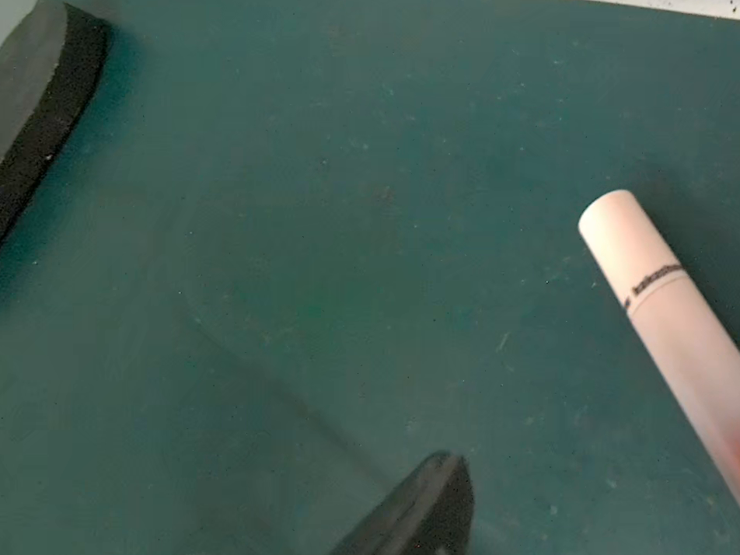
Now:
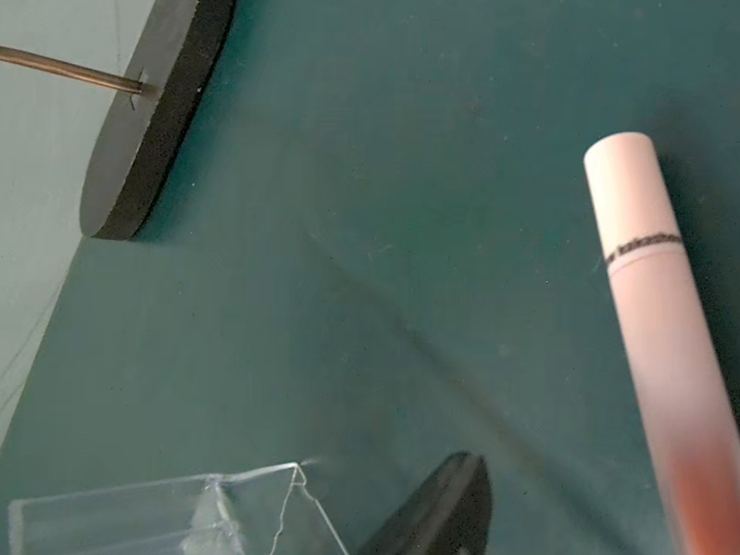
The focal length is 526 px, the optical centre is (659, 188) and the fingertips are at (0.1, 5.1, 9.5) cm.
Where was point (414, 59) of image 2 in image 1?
[320, 144]
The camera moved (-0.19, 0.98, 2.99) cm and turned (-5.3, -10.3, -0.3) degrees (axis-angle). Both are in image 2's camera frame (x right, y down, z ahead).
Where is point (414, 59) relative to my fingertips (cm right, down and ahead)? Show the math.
Same point in image 1: (320, 144)
Lens distortion: small, but non-square pixels can throw off triangulation
Estimated depth ≈ 22.7 cm
Right of the camera ≈ -10.6 cm
Down from the camera ≈ -5.2 cm
From the fingertips = (right, down, depth) − fingertips = (-10.6, -5.2, 22.7) − (0.1, 5.1, 9.5) = (-10.7, -10.3, 13.2) cm
Would the fingertips close on that exact spot? no
